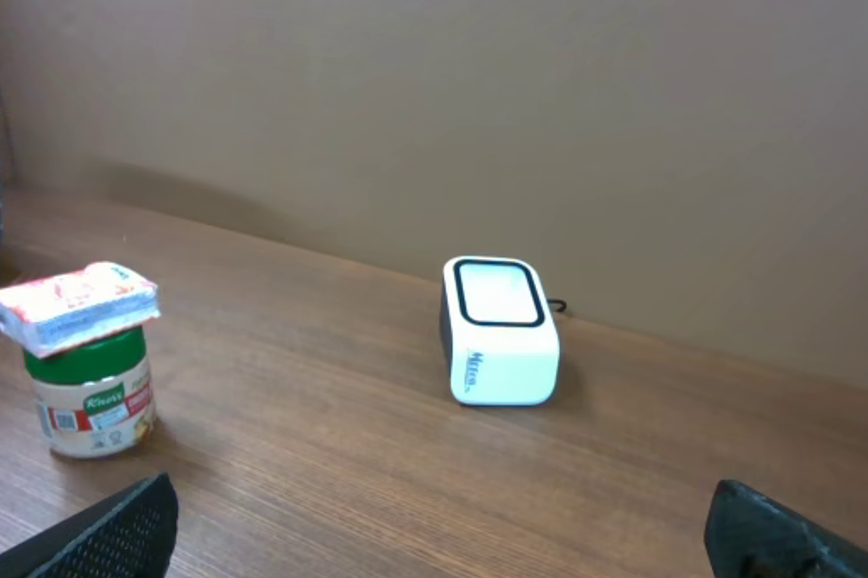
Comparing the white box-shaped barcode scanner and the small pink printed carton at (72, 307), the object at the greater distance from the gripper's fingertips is the white box-shaped barcode scanner.
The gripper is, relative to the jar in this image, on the right.
